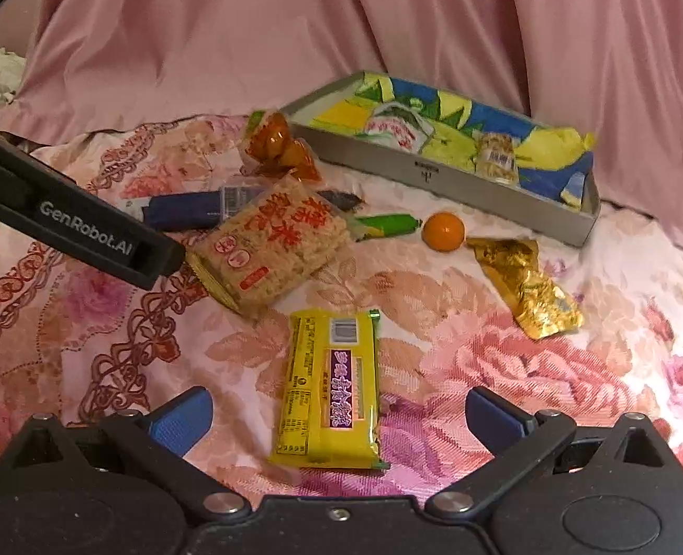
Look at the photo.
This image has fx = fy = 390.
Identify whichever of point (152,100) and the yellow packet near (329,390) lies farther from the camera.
point (152,100)
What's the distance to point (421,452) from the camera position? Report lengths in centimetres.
approx. 19.1 centimetres
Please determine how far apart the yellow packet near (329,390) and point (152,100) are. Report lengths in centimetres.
approx. 51.3 centimetres
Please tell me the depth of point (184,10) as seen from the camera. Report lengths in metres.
approx. 0.479 metres
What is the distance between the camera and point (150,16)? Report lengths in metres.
approx. 0.456 metres
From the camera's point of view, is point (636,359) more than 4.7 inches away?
yes
